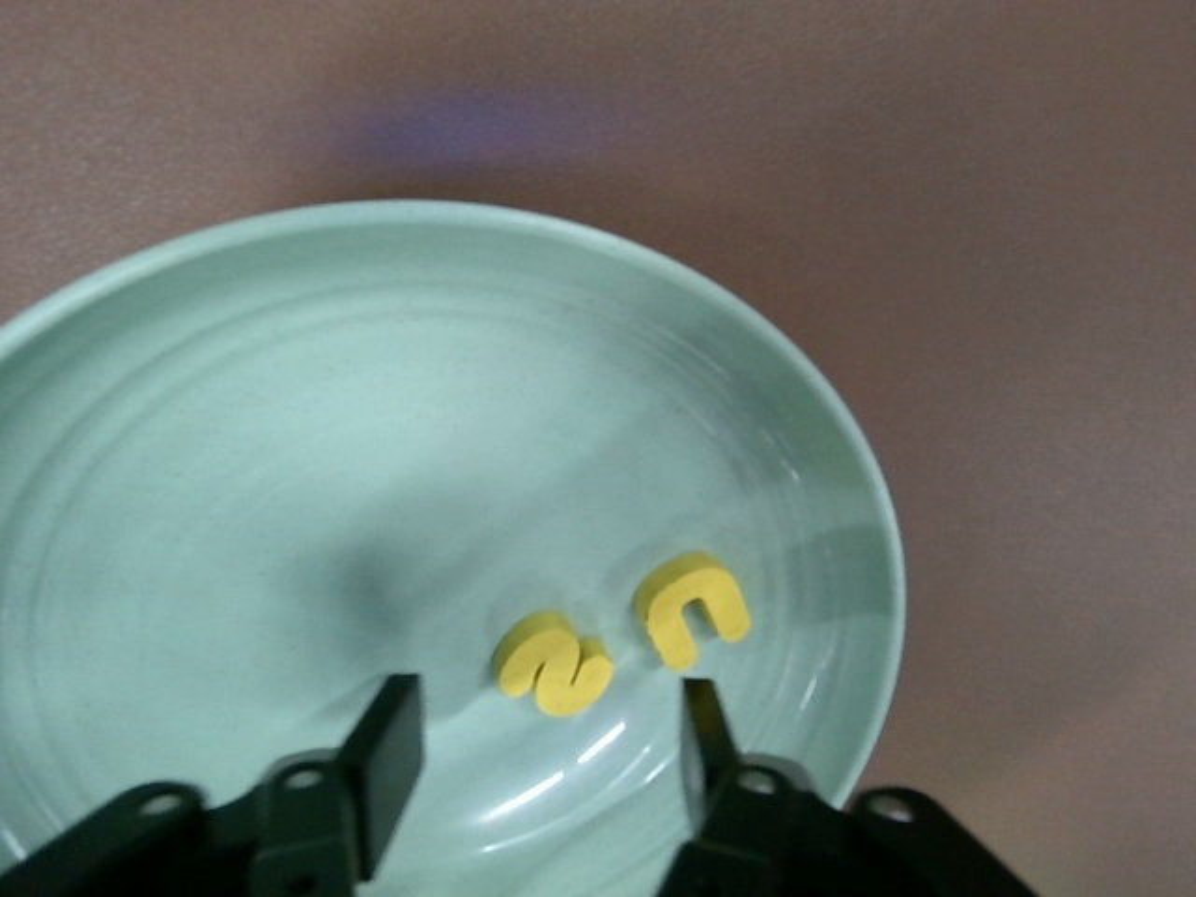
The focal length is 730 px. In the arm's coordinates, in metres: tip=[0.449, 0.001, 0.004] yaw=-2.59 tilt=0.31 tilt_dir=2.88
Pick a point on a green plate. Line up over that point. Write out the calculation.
Green plate: at (227, 468)
Spot straight below the gripper: (554, 713)
Error right in the picture ≈ -0.059 m
Error up in the picture ≈ 0.064 m
Picture right, in the arm's axes = (cos(yaw), sin(yaw)) = (cos(-2.59), sin(-2.59)) = (-0.852, -0.524)
Picture up, in the arm's axes = (-sin(yaw), cos(yaw)) = (0.524, -0.852)
Move = error right × picture right + error up × picture up = -0.059 × (-0.852, -0.524) + 0.064 × (0.524, -0.852) = (0.084, -0.024) m
Goal = tip + move = (0.449, 0.001) + (0.084, -0.024) = (0.533, -0.023) m
Distance to move = √(0.084² + (-0.024)²) = 0.087 m
Lined up before moving (within 0.02 m)? 0.087 ≥ 0.02, so no
